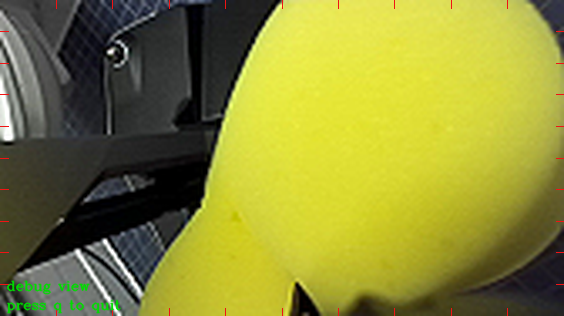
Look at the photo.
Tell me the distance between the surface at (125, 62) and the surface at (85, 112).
59.3 cm

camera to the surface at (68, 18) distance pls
103.9 cm

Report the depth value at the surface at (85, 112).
105.8 cm

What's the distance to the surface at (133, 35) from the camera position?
60.4 cm

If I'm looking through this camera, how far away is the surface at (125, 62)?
60.2 cm

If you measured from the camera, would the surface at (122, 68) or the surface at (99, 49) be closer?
The surface at (122, 68)

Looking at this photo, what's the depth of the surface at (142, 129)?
59.4 cm

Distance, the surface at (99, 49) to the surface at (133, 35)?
50.9 cm

